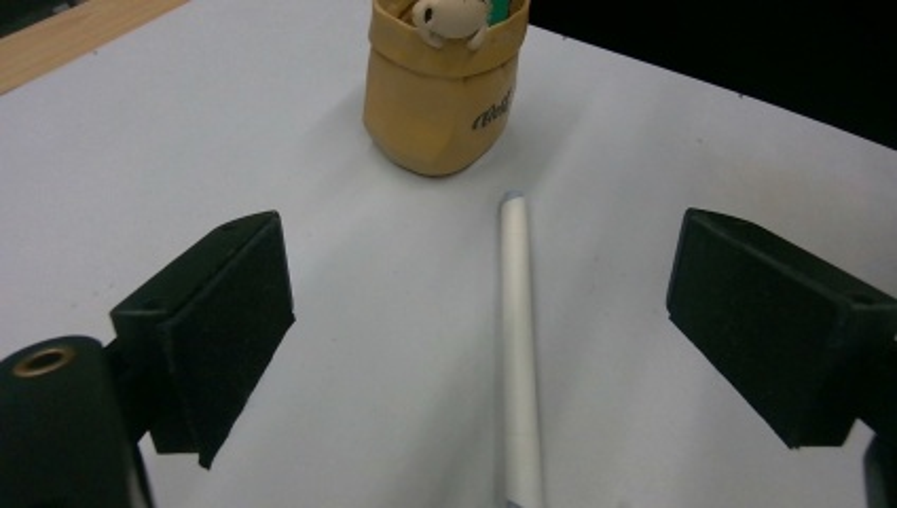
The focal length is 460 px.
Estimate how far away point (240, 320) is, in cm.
7.8
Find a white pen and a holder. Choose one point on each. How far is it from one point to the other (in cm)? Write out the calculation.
White pen: pixel (519, 350), depth ≈ 19.1 cm
Holder: pixel (443, 96), depth ≈ 20.7 cm
Gap across the image ≈ 11.5 cm
Depth gap = 20.7 − 19.1 = 1.6 cm
Straight-line distance = √(gap across the image² + depth gap²) = √(11.5² + 1.6²) = 11.6 cm
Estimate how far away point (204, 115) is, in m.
0.27
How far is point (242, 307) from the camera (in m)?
0.08
